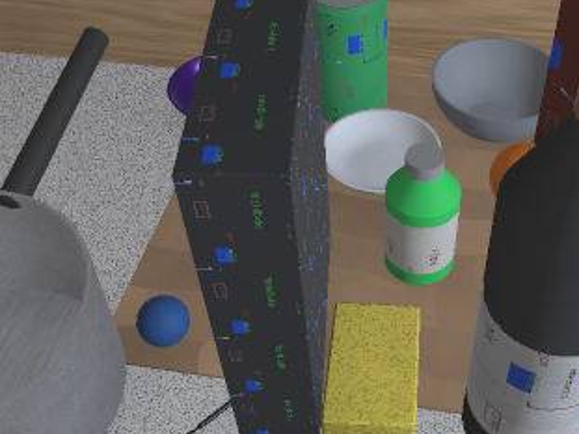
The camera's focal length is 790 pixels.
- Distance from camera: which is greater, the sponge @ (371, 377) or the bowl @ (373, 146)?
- the bowl
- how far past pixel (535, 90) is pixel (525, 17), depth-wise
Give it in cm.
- approximately 27.6 cm
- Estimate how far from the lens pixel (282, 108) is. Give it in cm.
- approximately 40.2 cm
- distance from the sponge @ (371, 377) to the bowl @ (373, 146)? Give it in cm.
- approximately 27.9 cm
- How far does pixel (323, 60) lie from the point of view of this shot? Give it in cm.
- approximately 74.6 cm
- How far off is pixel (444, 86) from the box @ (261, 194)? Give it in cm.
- approximately 46.0 cm
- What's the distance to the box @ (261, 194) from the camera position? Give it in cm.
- approximately 38.1 cm
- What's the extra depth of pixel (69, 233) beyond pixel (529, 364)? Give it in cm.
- approximately 14.9 cm
